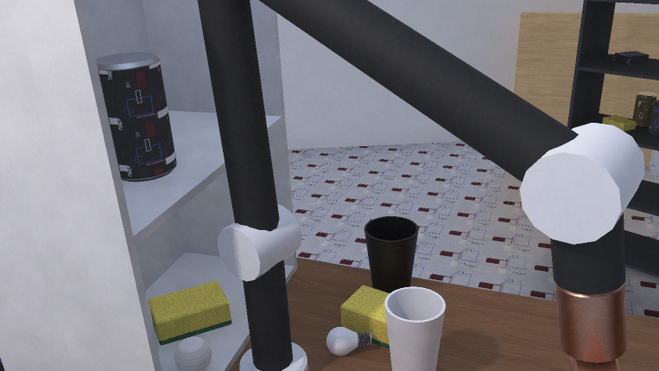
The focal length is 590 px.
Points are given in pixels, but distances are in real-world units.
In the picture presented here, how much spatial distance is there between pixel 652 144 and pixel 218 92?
1928 mm

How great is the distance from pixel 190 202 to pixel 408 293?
0.406m

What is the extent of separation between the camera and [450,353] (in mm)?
714

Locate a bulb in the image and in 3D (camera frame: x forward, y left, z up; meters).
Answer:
[345,340], at (0.702, -0.020, -0.186)

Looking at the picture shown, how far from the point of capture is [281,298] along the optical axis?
0.617 m

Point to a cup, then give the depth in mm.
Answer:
(391, 254), 777 mm

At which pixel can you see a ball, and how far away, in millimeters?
[193,355], 665 millimeters

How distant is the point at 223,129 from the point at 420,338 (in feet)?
0.963

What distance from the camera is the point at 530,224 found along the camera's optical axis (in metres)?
2.555

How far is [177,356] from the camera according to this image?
66.9 cm

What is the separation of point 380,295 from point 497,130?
1.404 ft

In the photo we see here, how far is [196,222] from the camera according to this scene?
921mm

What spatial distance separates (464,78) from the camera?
389mm

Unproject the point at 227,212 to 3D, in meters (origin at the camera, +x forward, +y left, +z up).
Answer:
(0.894, 0.155, -0.041)

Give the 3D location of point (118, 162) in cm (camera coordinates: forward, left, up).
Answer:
(60.3, 21.6, 2.4)

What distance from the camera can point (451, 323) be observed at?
0.766m

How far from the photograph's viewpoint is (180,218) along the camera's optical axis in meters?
0.927
